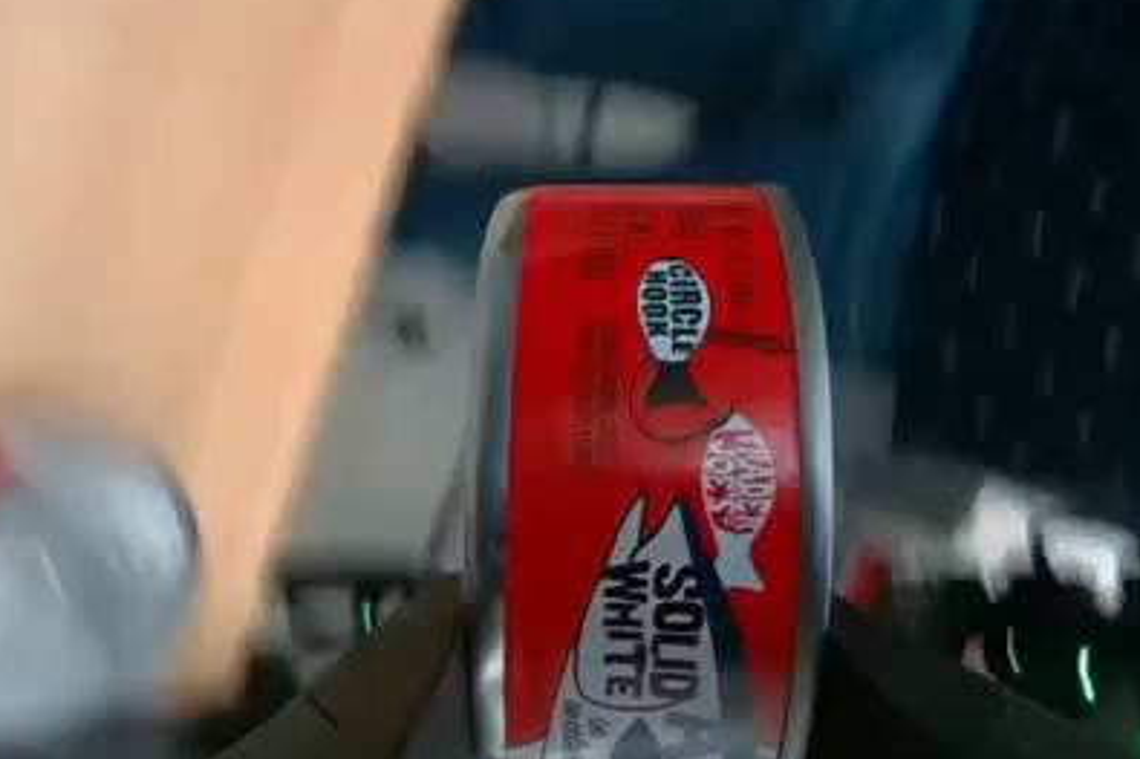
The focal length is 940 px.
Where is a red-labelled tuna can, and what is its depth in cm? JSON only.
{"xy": [653, 512], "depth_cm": 8.5}
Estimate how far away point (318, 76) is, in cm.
29.7
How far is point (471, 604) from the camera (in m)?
0.088
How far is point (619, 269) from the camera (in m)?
0.094
